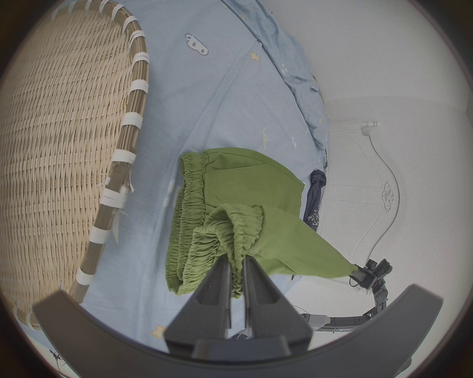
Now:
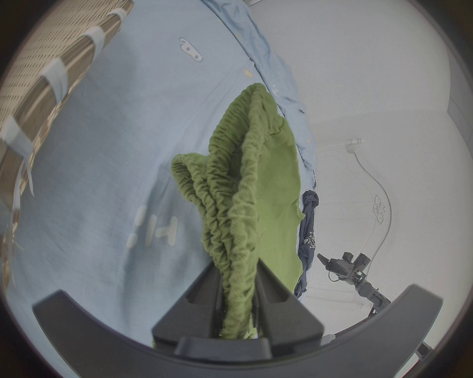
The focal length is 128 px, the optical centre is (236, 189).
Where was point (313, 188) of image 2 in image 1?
[324, 168]
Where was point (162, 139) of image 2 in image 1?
[181, 130]
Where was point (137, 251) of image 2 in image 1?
[167, 210]
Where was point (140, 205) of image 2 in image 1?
[169, 179]
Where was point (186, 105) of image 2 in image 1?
[198, 100]
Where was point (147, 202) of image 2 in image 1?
[174, 177]
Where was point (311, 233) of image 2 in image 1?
[316, 211]
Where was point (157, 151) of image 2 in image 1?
[178, 140]
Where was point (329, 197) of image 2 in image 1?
[339, 178]
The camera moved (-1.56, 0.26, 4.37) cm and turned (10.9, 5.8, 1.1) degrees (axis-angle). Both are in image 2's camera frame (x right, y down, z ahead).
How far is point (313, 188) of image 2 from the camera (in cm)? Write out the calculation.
In image 1: (324, 168)
Lens distortion: too large to triangulate
Depth by eye ≈ 99.9 cm
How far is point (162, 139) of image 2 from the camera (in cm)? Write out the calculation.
In image 1: (181, 130)
Lens distortion: too large to triangulate
Depth by eye ≈ 10.4 cm
